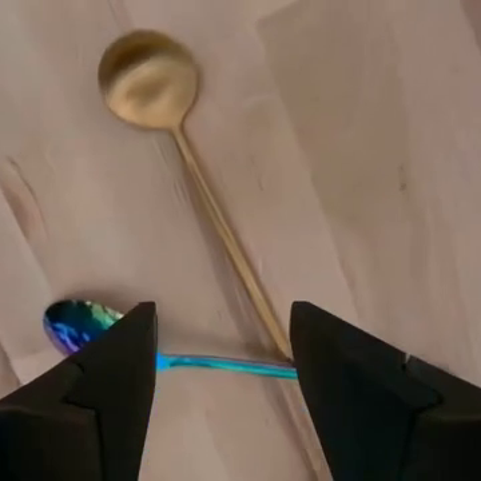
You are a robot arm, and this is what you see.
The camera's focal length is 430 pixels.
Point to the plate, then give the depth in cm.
can't see any plate
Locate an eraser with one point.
not found
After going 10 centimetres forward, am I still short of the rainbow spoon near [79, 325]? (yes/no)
no
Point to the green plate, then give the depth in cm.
not found
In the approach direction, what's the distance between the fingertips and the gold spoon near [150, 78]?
8.5 centimetres
